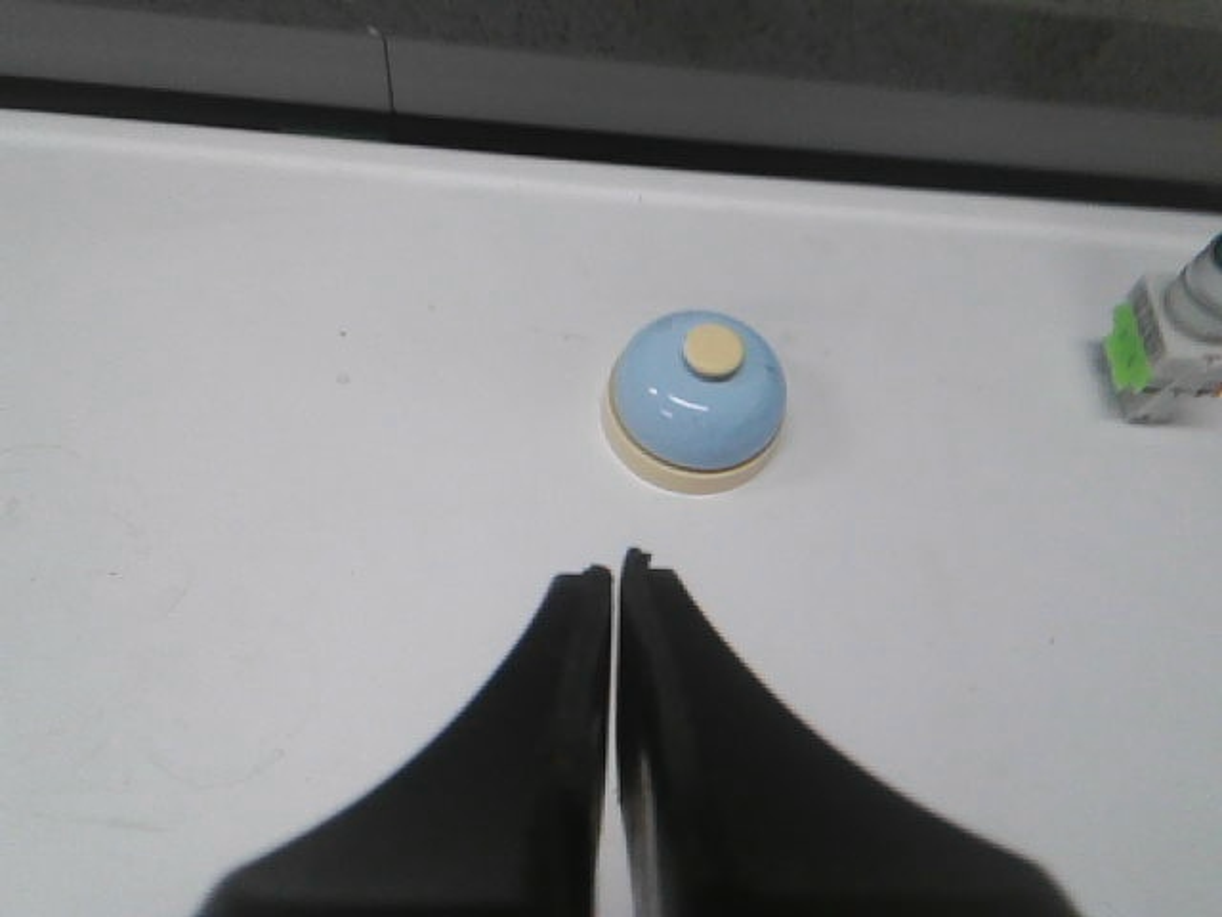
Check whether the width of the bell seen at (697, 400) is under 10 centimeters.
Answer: yes
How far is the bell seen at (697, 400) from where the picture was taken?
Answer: about 301 millimeters
